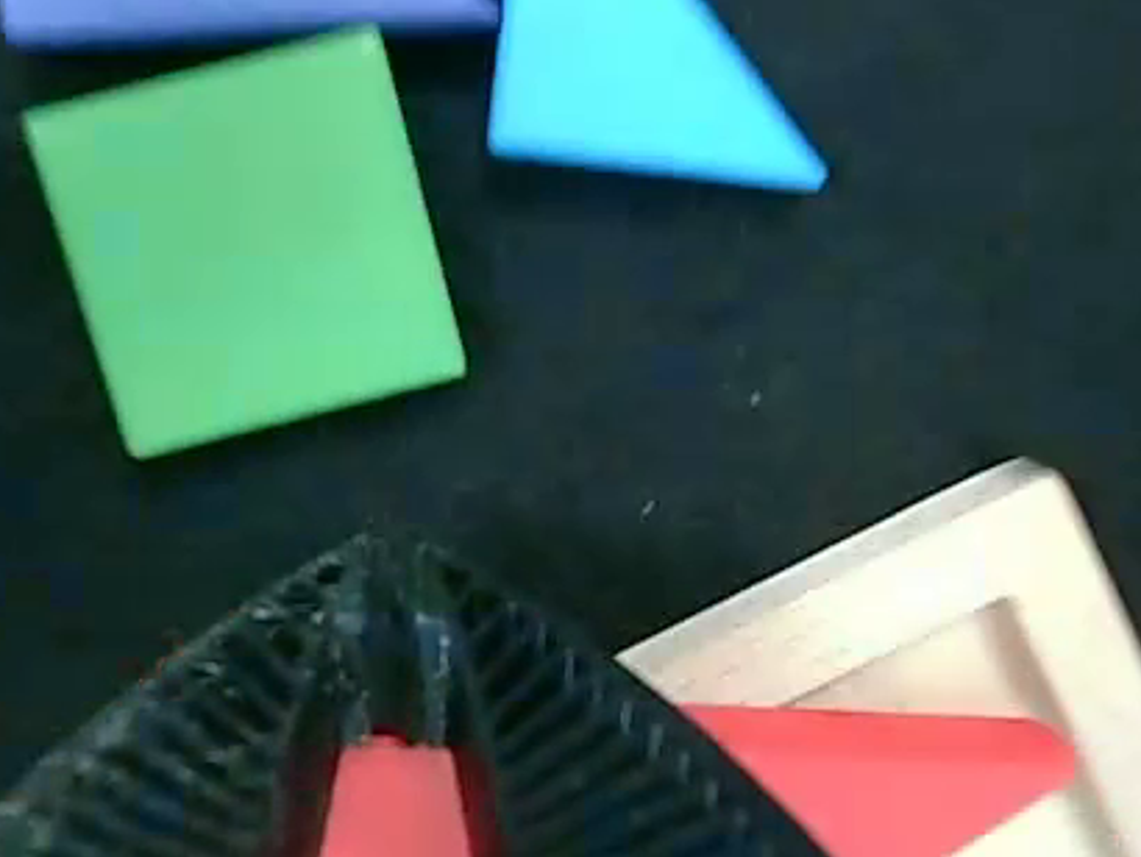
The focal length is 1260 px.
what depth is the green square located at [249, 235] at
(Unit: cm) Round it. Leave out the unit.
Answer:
13
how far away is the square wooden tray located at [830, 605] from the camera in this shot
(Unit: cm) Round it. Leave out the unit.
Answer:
14
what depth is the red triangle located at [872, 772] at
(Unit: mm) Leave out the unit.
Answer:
138
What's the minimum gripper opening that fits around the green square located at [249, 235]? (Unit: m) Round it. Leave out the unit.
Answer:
0.04
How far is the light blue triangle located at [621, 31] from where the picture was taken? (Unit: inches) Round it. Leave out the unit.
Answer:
5
